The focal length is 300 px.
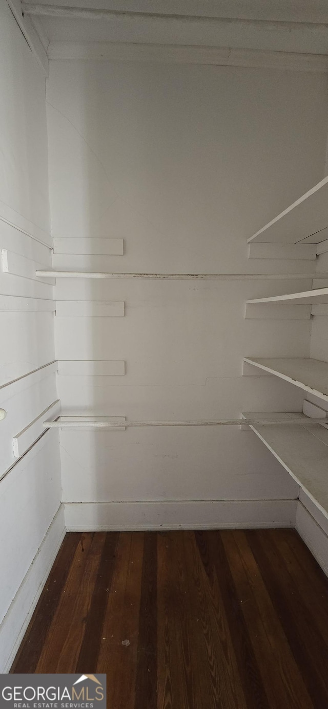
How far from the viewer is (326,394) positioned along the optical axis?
1.08 meters

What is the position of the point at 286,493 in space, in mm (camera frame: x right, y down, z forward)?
(801, 908, 1951)

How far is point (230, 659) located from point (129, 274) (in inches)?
68.6

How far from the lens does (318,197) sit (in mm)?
1125

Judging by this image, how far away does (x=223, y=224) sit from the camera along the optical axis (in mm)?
1712

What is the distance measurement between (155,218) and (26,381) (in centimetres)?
111

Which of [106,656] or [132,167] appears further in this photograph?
[132,167]

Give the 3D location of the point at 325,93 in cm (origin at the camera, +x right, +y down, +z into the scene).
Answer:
(88, -143, 164)

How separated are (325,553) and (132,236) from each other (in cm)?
206

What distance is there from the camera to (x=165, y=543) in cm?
181

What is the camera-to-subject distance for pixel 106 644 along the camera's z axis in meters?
1.27

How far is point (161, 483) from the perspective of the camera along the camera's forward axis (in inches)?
74.5

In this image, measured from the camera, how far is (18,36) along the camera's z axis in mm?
1297

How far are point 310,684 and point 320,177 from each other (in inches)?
93.3

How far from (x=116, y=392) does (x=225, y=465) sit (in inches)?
33.0

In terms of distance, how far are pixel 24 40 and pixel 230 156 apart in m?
1.09

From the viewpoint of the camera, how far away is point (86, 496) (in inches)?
74.4

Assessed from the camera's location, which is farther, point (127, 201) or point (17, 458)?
point (127, 201)

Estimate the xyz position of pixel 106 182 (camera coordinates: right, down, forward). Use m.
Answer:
(-0.32, -0.95, 1.65)

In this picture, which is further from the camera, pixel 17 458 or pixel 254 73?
pixel 254 73

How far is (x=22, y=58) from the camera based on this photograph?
1321 millimetres
